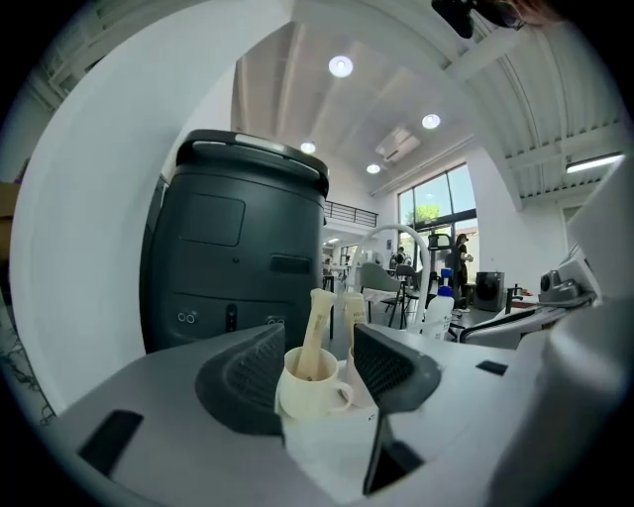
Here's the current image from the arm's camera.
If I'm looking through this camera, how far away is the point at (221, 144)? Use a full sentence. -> From where the picture was taken, the point at (221, 144) is about 0.285 m away.
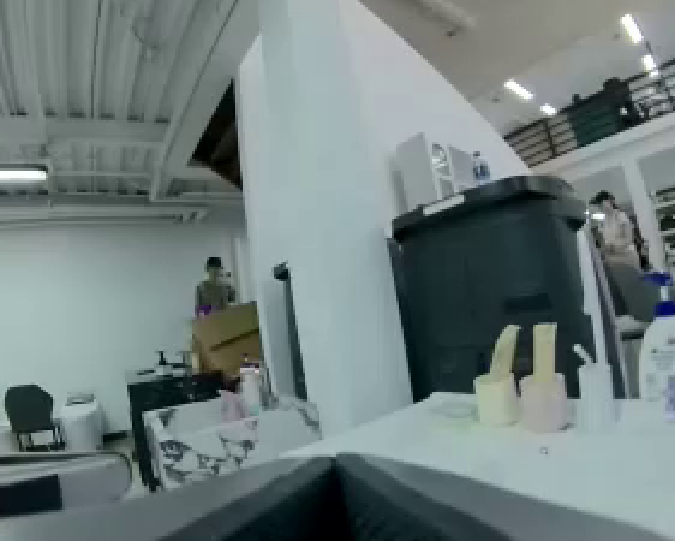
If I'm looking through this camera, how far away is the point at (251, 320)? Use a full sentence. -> From where the picture was taken, the point at (251, 320) is about 2.196 m away.
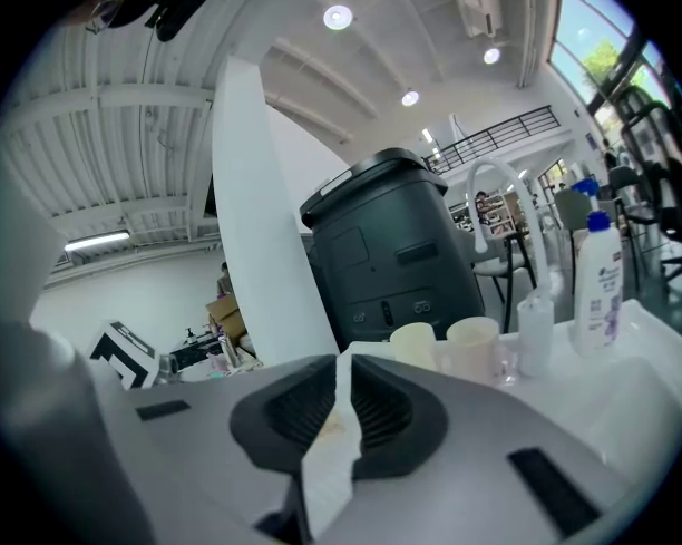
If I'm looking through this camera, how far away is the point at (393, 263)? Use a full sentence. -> From where the picture was taken, the point at (393, 263) is about 0.498 m away.
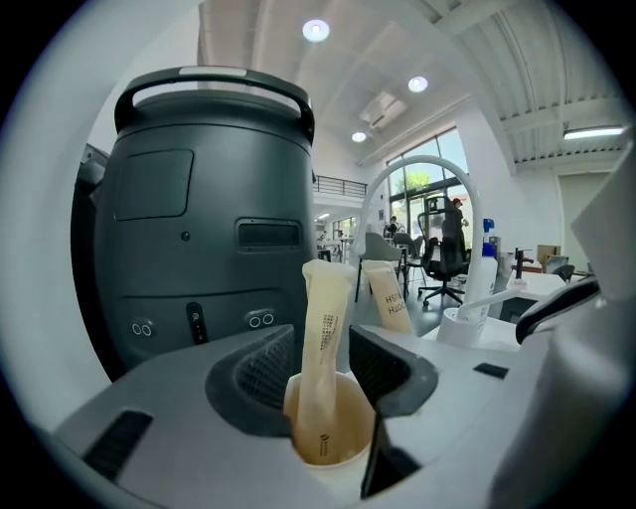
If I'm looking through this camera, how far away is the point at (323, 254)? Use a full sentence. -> From where the picture was taken, the point at (323, 254) is about 1.109 m away.
